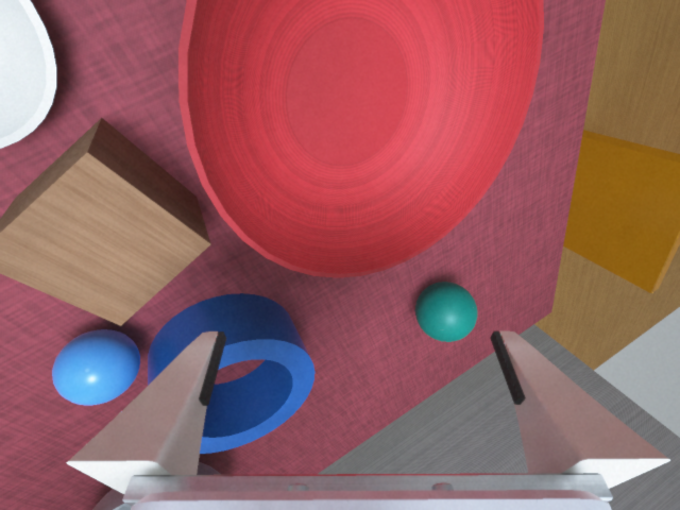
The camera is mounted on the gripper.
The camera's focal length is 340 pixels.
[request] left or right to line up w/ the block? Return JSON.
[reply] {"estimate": "left"}
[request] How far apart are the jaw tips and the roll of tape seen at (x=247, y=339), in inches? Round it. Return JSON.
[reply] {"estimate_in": 4}
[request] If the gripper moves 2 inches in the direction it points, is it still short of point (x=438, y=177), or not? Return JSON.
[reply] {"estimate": true}
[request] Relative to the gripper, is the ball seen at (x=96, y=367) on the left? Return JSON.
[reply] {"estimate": true}
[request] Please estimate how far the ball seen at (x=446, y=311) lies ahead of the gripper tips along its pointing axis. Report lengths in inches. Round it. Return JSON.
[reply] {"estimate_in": 4}
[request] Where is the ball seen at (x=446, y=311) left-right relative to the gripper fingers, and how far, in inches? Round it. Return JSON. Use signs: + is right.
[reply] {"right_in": 3}
